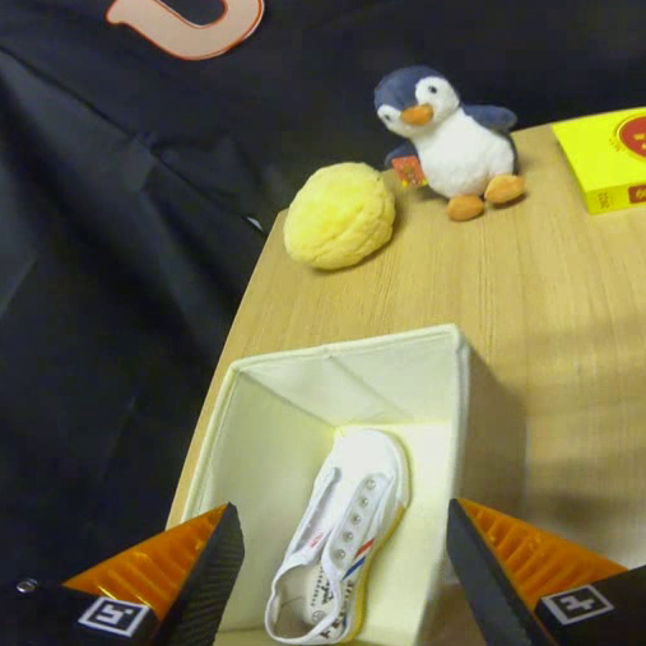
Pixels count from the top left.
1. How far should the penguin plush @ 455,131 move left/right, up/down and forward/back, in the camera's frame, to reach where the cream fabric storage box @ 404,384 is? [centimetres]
Left 9.1 cm, then down 30.8 cm, then back 13.4 cm
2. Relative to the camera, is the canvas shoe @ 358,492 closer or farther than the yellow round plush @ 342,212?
Closer
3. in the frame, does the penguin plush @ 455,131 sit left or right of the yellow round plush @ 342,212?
Right
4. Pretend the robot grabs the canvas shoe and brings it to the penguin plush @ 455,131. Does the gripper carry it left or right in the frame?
Right
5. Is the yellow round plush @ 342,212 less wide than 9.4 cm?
Nope
